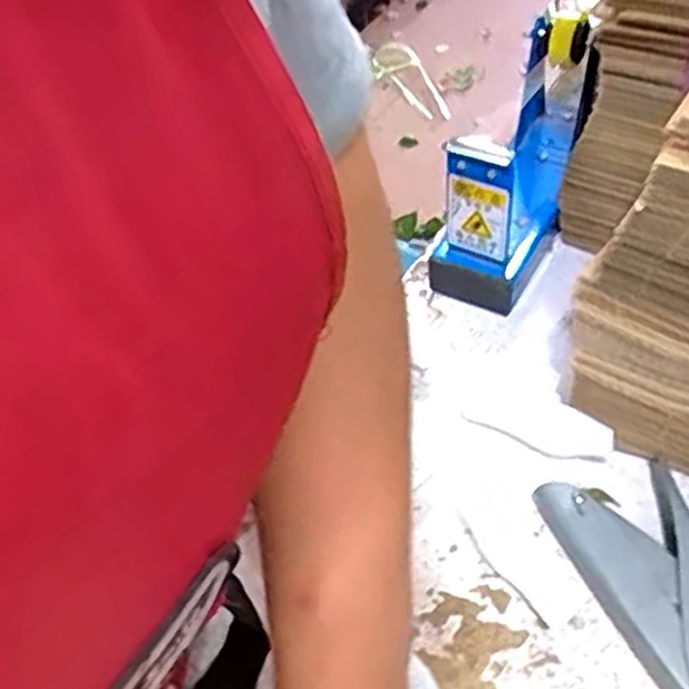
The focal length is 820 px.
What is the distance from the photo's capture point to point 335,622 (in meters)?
0.28

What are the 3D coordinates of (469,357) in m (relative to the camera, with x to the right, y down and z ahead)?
(0.081, 0.008, 0.522)

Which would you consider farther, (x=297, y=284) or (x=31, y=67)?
(x=297, y=284)

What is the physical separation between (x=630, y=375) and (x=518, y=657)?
0.15 meters

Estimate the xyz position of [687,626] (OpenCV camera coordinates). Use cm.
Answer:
(16.0, 13.1, 37.8)

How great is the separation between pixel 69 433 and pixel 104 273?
0.03m

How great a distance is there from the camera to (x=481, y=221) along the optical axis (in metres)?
0.51

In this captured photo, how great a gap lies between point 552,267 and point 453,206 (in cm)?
11.3

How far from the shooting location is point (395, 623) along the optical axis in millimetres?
300

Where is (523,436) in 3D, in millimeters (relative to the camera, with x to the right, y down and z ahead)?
(104, 53, 472)

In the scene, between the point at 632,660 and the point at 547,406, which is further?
the point at 547,406

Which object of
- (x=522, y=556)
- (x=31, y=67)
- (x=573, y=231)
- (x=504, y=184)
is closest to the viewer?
(x=31, y=67)

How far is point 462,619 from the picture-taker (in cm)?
41.1

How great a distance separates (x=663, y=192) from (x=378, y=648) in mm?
206

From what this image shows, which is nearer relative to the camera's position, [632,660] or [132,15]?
[132,15]

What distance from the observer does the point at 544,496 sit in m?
0.43

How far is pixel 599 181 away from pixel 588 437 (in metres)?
0.17

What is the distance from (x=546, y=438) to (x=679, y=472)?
7.4 centimetres

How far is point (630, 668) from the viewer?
38.8 cm

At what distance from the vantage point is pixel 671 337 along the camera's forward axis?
38.8 cm

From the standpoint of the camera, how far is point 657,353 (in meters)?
0.40

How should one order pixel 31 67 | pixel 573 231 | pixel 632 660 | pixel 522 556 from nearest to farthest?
pixel 31 67
pixel 632 660
pixel 522 556
pixel 573 231

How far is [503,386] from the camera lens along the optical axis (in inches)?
19.58
